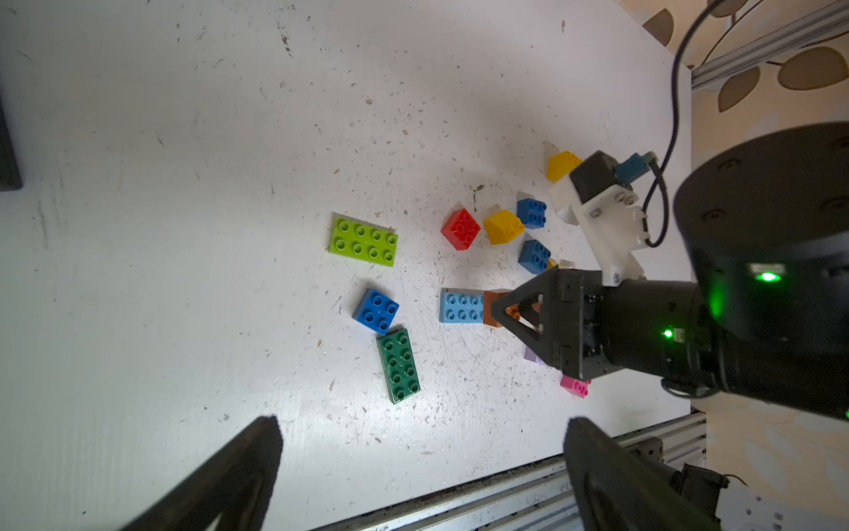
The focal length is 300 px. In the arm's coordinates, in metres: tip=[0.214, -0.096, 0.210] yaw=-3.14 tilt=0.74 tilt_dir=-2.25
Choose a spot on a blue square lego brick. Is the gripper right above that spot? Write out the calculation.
Blue square lego brick: pixel (376, 312)
Where the gripper would land: (314, 342)
Offset right in the image ≈ 0.051 m
Offset up in the image ≈ 0.025 m
Image right, in the arm's axes = (cos(yaw), sin(yaw)) = (cos(-3.14), sin(-3.14)) = (-1.000, -0.002)
Image up, in the arm's axes = (-sin(yaw), cos(yaw)) = (0.002, -1.000)
Move = offset right × image right + offset up × image up = 0.051 × (-1.000, -0.002) + 0.025 × (0.002, -1.000) = (-0.051, -0.025) m
Target = tip + move = (0.214, -0.096) + (-0.051, -0.025) = (0.163, -0.121) m
Length of the move = √((-0.051)² + (-0.025)²) = 0.057 m
Lined up (within 0.02 m)? 0.057 ≥ 0.02, so no
